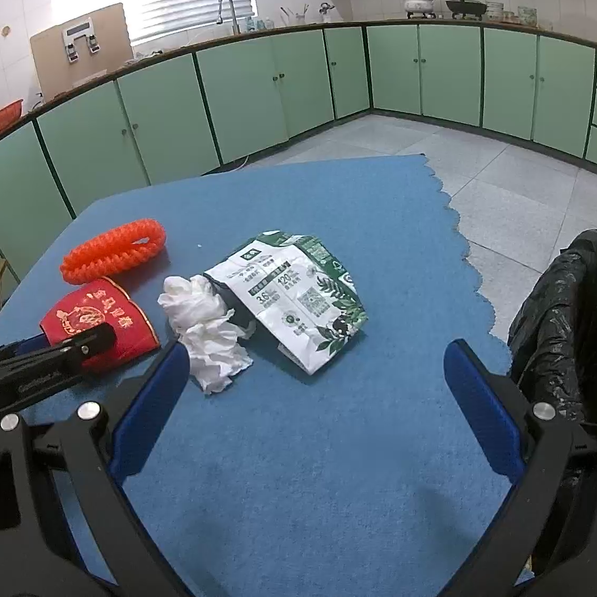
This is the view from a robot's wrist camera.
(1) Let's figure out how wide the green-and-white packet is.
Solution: approx. 0.064 m
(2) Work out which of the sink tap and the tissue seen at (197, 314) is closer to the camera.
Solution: the tissue
